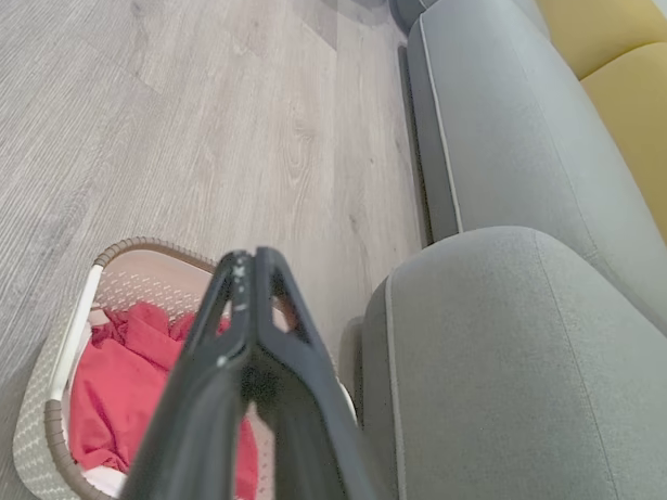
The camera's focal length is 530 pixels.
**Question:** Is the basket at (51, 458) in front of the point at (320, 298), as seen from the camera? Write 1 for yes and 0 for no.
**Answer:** 1

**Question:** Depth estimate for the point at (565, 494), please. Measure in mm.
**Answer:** 561 mm, roughly.

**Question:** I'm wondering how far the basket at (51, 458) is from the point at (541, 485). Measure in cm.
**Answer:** I get 46.1 cm.

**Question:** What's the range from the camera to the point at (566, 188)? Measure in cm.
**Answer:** The camera is 106.5 cm from the point at (566, 188).

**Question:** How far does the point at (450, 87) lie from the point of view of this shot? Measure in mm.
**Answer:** The point at (450, 87) sits about 1443 mm away.

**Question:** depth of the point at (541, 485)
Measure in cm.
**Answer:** It's roughly 57.2 cm from the lens.

